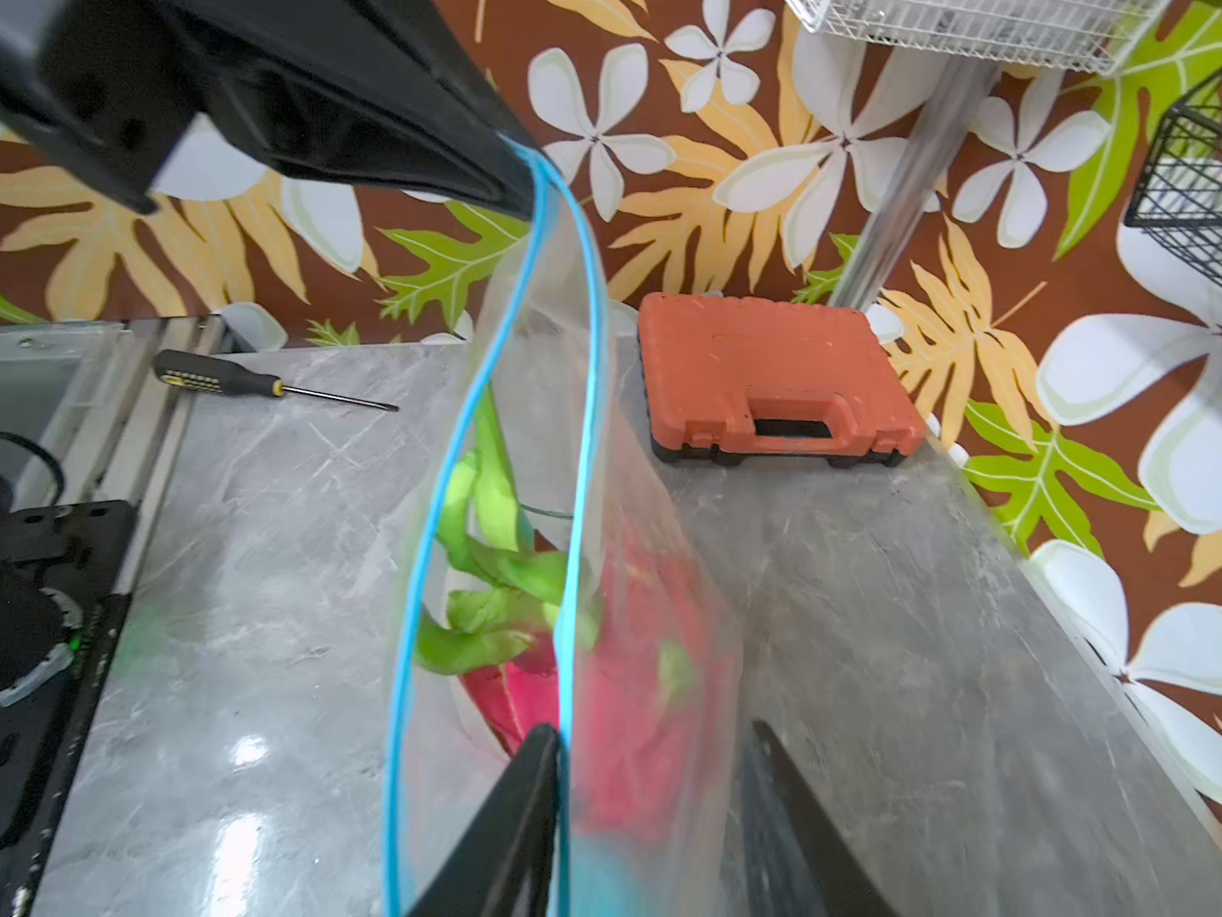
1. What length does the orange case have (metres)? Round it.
The true length of the orange case, not its pixel size, is 0.27 meters.
